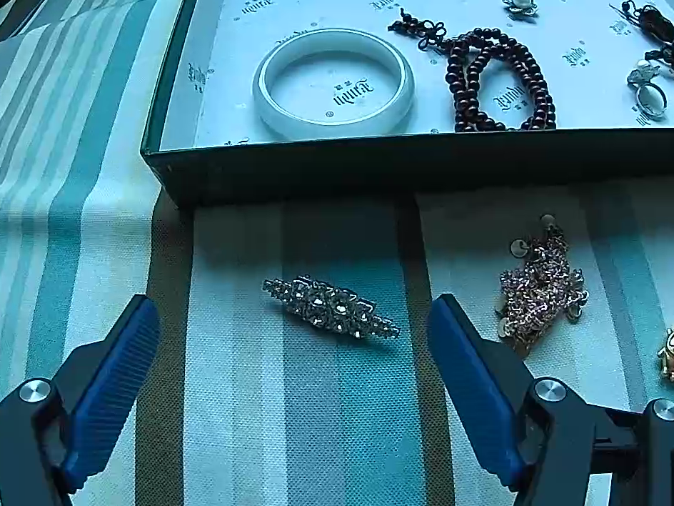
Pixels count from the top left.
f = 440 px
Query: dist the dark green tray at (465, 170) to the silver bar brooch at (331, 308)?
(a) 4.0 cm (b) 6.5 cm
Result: (b)
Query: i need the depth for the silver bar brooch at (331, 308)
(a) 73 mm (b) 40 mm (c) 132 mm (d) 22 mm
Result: (c)
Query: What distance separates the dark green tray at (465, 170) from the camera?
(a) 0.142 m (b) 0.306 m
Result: (a)
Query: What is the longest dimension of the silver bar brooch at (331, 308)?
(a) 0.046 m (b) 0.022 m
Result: (a)
